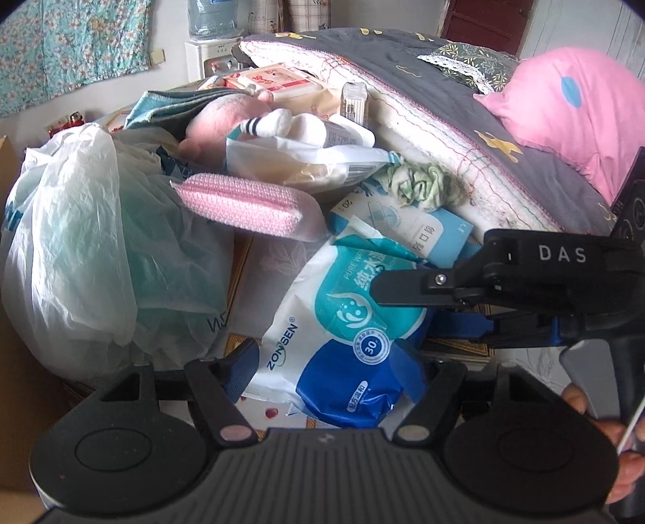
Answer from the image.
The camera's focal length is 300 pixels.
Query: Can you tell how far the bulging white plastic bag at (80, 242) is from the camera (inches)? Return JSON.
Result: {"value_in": 4.8}
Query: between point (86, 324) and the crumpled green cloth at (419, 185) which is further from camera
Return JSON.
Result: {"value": "crumpled green cloth at (419, 185)"}
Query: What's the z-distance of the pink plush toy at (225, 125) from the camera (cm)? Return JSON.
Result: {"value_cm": 23.2}
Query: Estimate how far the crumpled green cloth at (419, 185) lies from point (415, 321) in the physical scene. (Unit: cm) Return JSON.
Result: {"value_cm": 12.7}
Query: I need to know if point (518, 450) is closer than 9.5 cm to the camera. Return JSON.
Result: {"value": true}
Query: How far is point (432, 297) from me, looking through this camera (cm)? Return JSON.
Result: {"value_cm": 13.2}
